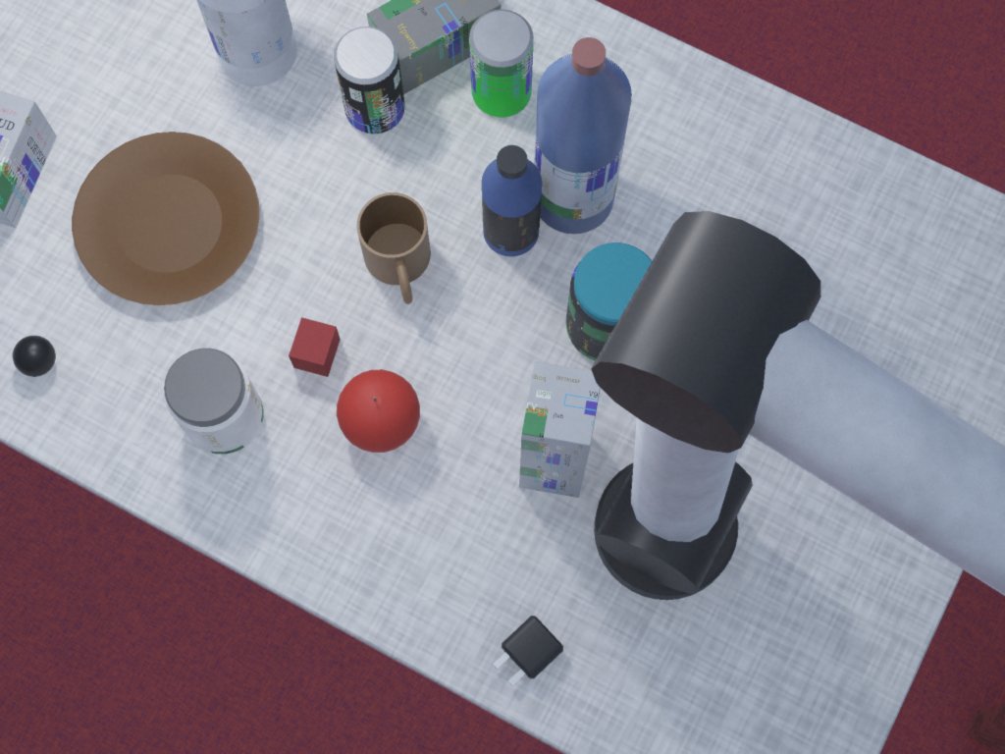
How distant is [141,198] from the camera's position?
5.326 feet

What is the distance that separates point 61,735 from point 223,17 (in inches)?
48.82

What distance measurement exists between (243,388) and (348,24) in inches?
18.69

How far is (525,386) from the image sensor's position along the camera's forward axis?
61.67 inches

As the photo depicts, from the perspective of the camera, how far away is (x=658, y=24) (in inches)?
103.83

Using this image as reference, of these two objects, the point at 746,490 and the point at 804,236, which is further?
the point at 804,236

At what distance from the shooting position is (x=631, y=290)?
1460mm

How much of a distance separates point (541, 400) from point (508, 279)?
0.29 m

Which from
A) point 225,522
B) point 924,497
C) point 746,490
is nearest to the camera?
point 924,497

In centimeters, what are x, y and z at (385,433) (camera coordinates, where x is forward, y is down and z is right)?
(148.4, 5.5, -11.5)

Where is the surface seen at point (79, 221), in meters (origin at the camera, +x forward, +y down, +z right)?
(1.600, -0.164, -0.447)

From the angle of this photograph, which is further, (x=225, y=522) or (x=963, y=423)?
(x=225, y=522)

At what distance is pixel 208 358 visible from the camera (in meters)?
1.46

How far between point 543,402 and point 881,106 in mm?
1475

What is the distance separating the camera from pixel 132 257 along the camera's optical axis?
1.60 m

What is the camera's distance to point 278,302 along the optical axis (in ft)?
5.23

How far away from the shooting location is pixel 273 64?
1.64m
